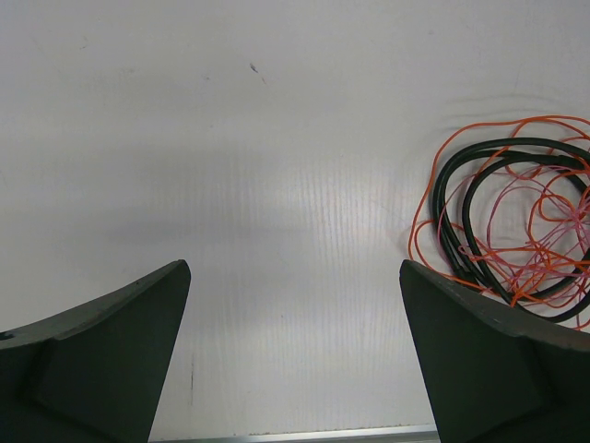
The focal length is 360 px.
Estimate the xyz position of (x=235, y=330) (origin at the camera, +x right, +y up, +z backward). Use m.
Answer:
(-0.045, -0.076, -0.266)

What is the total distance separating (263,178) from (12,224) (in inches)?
6.84

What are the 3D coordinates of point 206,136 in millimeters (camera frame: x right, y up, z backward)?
(-64, 64, -254)

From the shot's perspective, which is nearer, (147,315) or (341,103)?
(147,315)

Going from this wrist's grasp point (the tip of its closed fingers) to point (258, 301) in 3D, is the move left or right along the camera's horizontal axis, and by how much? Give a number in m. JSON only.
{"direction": "left", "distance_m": 0.027}

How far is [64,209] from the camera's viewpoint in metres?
0.247

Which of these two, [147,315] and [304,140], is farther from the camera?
[304,140]

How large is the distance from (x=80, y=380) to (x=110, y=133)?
0.212 metres

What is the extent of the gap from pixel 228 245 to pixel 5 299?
15.7cm

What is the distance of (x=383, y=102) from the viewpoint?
266 mm

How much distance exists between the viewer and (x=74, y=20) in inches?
9.44

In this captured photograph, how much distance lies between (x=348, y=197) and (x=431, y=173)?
0.067 m

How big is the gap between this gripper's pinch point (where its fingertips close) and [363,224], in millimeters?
133

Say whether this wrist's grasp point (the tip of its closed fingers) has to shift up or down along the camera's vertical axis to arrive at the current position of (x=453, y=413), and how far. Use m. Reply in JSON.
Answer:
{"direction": "down", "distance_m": 0.036}

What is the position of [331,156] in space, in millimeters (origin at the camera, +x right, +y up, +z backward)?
(25, 52, -264)

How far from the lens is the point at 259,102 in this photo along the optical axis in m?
0.256

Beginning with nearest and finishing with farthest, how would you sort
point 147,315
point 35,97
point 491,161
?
1. point 147,315
2. point 35,97
3. point 491,161

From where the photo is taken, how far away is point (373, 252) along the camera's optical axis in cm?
27.3

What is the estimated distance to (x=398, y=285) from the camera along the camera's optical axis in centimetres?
27.7

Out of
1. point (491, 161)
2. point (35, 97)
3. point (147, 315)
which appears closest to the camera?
point (147, 315)

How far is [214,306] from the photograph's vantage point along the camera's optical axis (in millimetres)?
263

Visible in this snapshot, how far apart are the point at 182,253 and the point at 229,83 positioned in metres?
0.124

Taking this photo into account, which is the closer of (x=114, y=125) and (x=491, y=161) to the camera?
(x=114, y=125)

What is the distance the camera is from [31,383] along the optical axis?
0.063 m

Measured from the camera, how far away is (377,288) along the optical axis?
10.83 inches

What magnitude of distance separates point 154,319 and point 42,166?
0.636ft

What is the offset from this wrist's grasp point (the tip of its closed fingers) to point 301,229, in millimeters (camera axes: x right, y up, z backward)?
(5, 16, -116)
